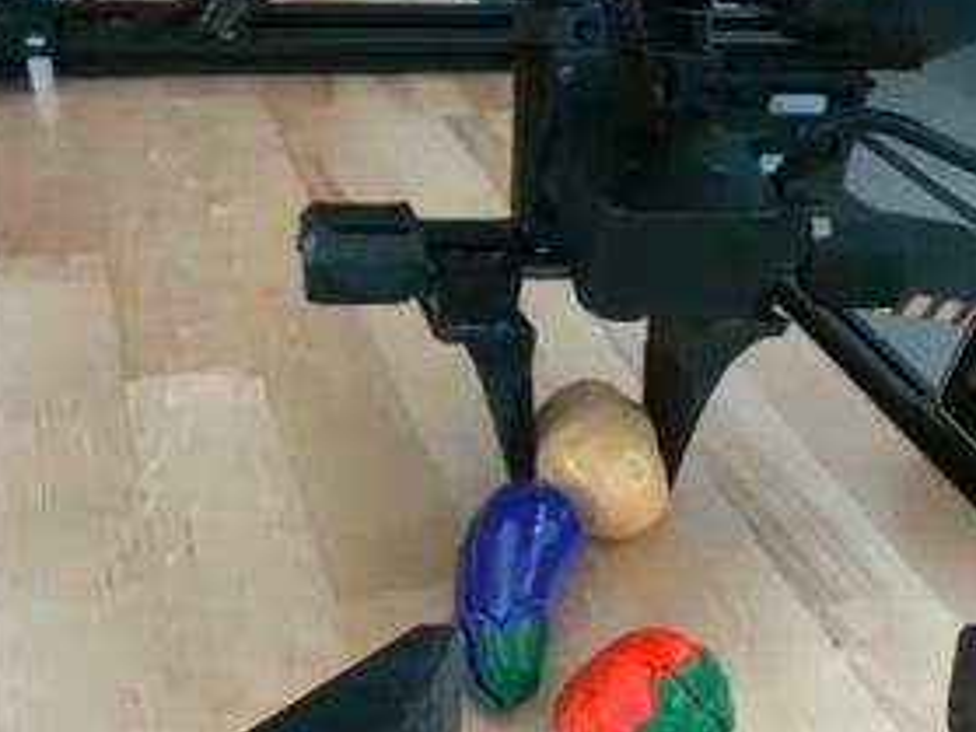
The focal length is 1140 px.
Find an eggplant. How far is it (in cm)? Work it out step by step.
Pixel: (526, 534)
Opposite edges: (475, 693), (541, 486)
Size in pixels = √((541 - 475)² + (693 - 486)²) = 217 px
Physical size ≈ 6.5 cm
Depth = focal length × physical size / size in pixels = 1140 × 6.5 / 217 = 34.1 cm
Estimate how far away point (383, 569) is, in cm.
35.0
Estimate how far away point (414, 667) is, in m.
0.093
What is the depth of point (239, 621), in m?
0.325
